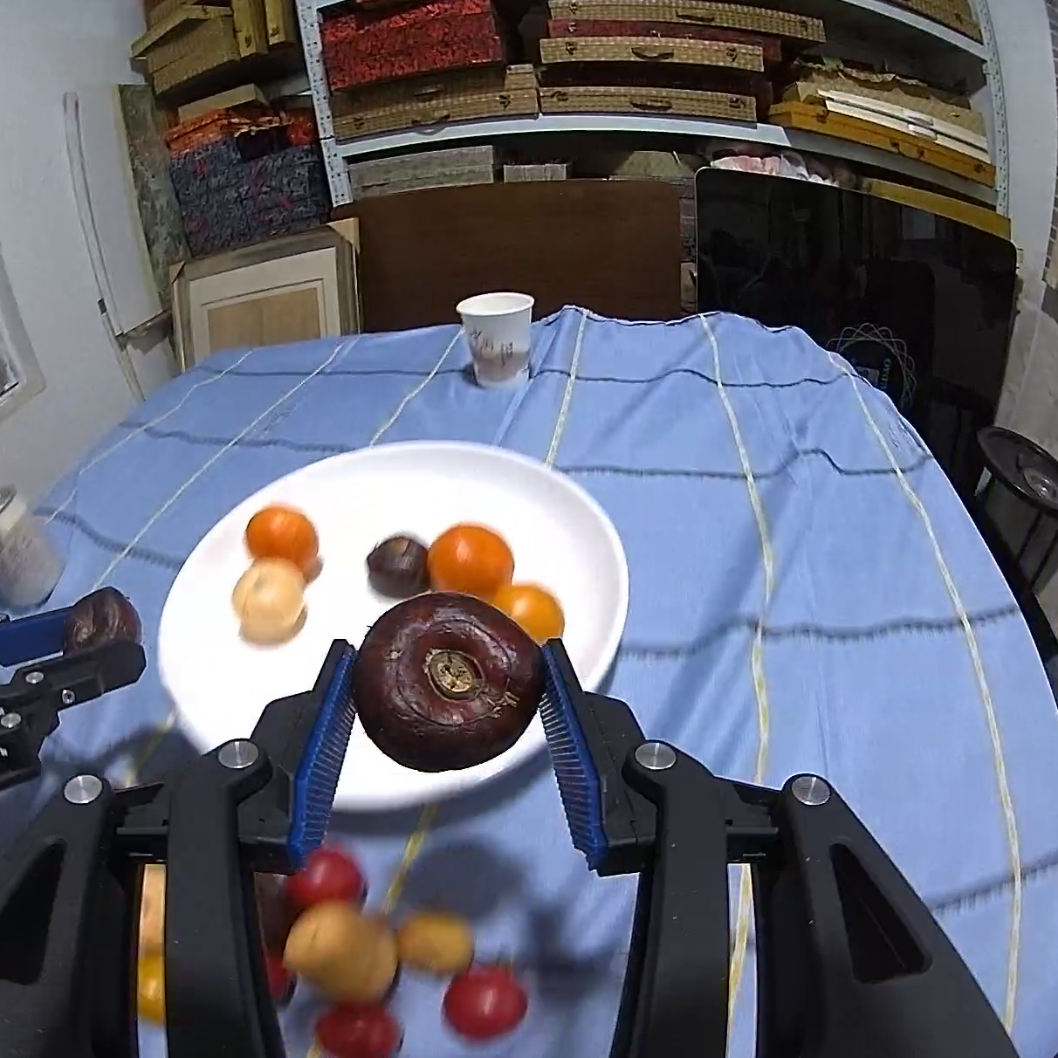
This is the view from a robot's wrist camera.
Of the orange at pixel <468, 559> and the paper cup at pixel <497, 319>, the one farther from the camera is the paper cup.
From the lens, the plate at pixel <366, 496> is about 37 cm away.
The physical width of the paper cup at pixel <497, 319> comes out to 6 cm.
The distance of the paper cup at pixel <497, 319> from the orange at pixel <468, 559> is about 28 cm.
